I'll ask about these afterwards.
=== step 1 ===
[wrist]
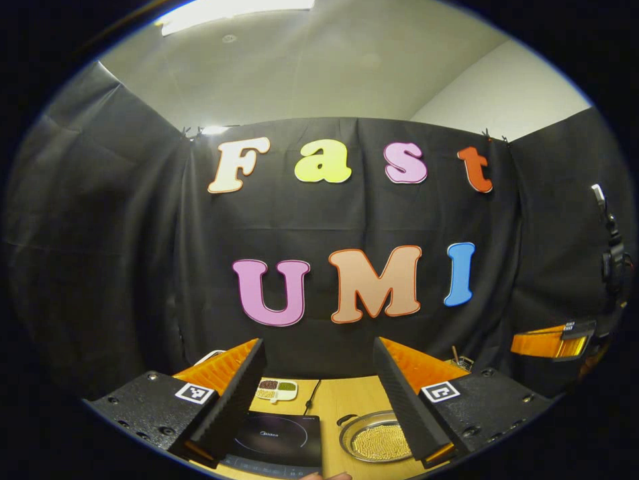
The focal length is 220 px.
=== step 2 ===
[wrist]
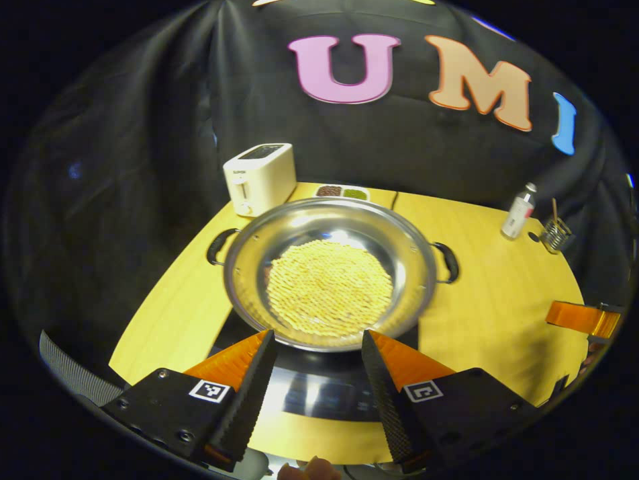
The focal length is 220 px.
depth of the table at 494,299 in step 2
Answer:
~29.6 cm
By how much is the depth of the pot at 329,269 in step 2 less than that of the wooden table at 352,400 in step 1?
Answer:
22.0 cm
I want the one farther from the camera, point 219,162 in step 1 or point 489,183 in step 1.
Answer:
point 219,162 in step 1
